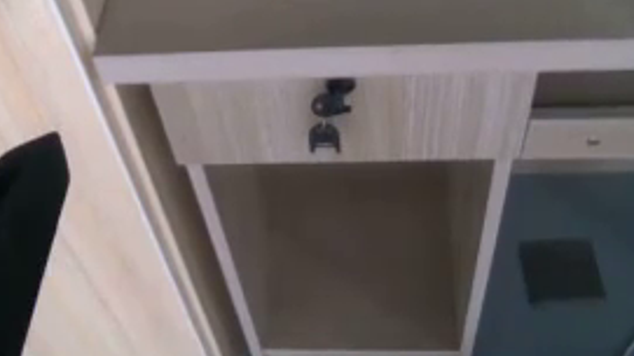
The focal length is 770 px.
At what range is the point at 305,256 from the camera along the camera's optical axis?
3.544ft

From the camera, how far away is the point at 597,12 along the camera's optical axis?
52.6cm

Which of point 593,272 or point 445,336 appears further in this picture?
point 593,272

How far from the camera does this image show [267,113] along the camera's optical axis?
57.9cm

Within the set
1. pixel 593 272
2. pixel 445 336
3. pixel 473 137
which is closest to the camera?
pixel 473 137

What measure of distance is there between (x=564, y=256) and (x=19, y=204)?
115.7 cm

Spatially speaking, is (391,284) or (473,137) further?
(391,284)

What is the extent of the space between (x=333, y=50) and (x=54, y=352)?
59.3cm

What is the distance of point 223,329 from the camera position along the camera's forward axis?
0.935 metres

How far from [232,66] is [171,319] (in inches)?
15.67

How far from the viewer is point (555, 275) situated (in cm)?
116.2

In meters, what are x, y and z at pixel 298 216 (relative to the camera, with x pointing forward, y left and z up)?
(1.119, 0.026, -0.057)

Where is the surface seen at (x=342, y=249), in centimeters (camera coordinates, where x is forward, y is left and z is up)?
(108.3, -3.8, -10.1)

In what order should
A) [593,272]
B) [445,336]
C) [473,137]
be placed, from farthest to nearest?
[593,272], [445,336], [473,137]

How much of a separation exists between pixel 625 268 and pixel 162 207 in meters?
0.803

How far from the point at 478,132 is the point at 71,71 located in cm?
30.9

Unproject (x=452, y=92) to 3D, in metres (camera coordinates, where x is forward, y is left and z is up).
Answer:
(0.566, -0.100, 0.062)

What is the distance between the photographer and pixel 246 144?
610 millimetres

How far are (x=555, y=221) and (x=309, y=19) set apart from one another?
2.680ft

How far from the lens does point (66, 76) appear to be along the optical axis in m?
0.540

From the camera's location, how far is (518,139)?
2.000 feet

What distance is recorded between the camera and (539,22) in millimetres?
523
